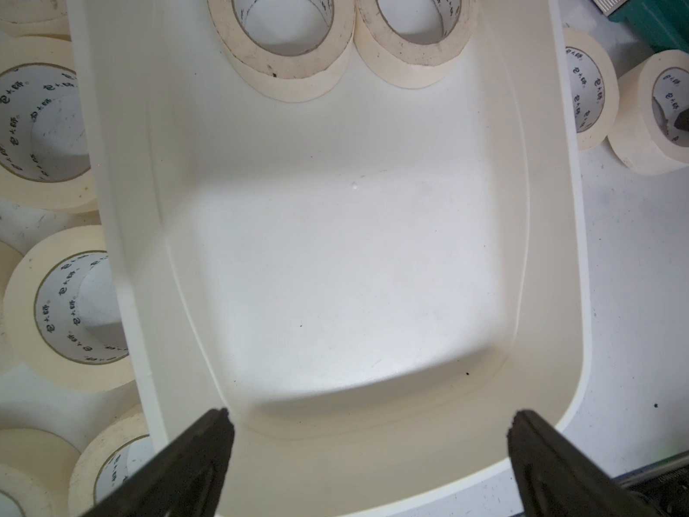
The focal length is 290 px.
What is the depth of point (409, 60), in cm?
25.5
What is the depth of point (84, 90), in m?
0.167
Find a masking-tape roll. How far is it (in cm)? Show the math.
Position in the image: (56, 345)
Endpoints: (44, 239), (77, 389)
Apparent size = sqrt((77 - 44)^2 + (389 - 239)^2) = 154 px
Real size ≈ 10.6 cm
Distance from the camera = focal length * real size / apparent size = 290 * 10.6 / 154 = 20.0 cm
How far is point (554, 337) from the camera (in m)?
0.260
